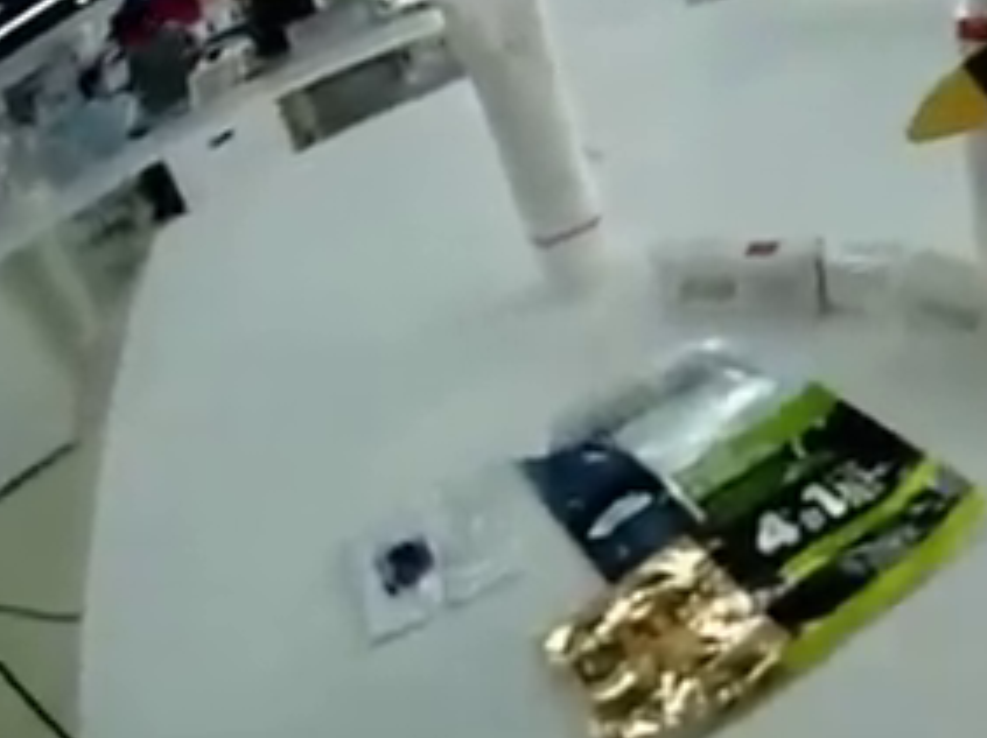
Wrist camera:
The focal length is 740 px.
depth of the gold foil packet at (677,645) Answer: 22.2 centimetres.
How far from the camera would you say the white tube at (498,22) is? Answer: 31.7 centimetres.
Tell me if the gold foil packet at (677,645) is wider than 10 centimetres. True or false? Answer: False.
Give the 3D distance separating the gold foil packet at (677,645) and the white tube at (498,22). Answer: 29.5 centimetres.
